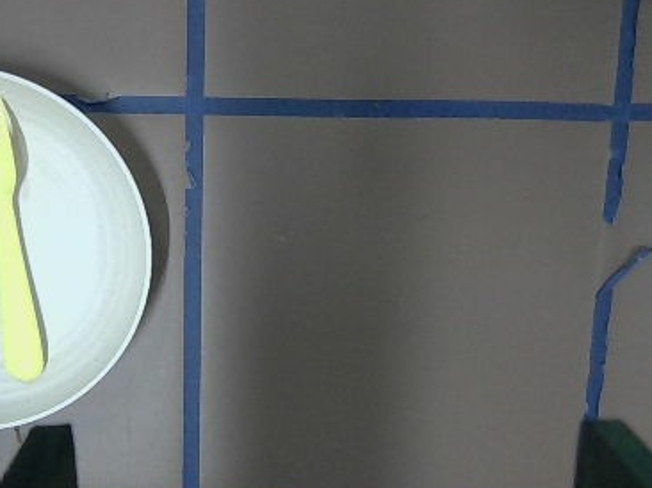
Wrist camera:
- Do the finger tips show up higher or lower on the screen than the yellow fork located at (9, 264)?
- lower
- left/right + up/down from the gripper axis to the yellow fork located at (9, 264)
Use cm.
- left 15.9 cm, down 3.6 cm
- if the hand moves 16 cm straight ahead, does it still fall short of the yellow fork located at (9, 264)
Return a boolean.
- true
